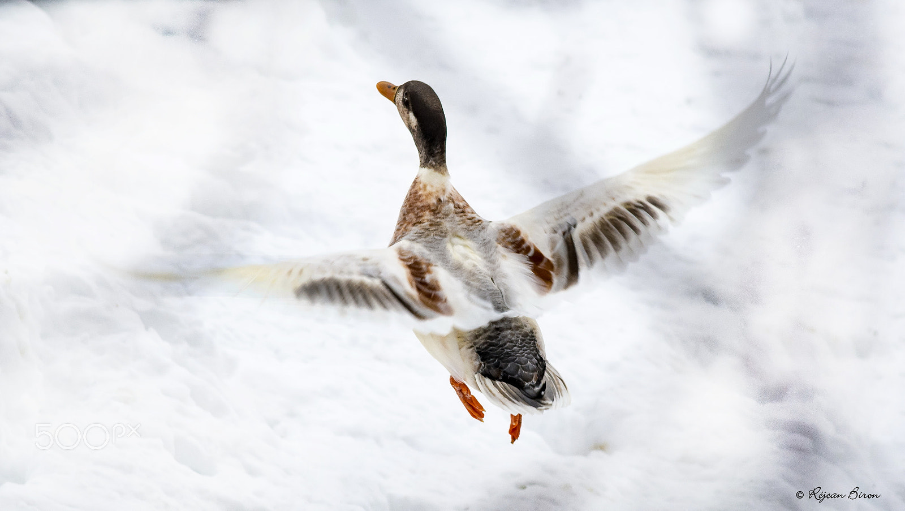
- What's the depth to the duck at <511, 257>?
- In this image, the depth of the duck at <511, 257> is roughly 127.6 cm.
